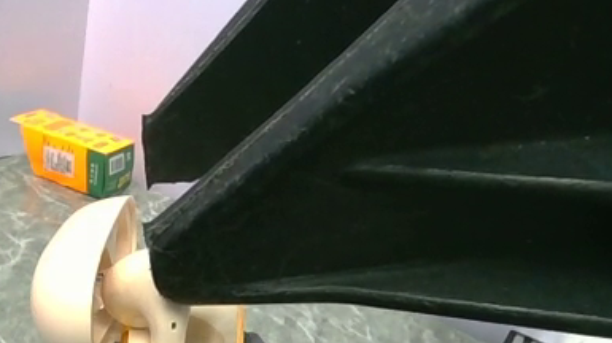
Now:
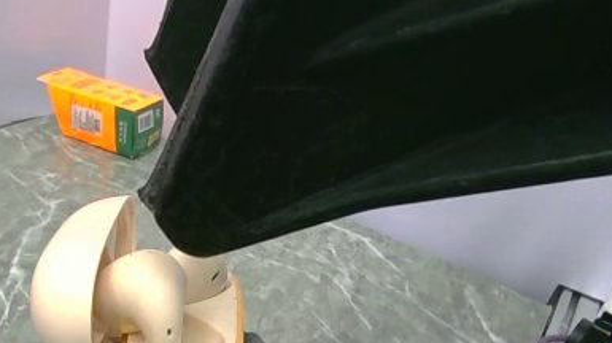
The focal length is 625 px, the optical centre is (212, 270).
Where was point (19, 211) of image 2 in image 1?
out of view
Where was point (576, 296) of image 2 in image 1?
[527, 341]
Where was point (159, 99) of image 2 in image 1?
[131, 143]
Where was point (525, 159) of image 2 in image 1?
moved
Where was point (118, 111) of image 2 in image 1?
[90, 154]
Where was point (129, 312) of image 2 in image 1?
moved
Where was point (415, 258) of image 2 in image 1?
hidden
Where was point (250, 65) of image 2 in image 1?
moved
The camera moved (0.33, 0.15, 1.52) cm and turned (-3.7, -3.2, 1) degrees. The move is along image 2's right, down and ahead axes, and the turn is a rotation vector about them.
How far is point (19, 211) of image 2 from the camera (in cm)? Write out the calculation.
Match in image 1: out of view, so can't triangulate
Estimated depth: about 67.6 cm
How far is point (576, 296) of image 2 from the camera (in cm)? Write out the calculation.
Match in image 1: (527, 341)
Lens distortion: small
With the camera's turn undone = (527, 341) rotated by (3.7, 3.2, -1) degrees = (571, 296)
Parallax in x = 571 - 576 = -5 px, too small to triangulate
Estimated depth: about 70.3 cm
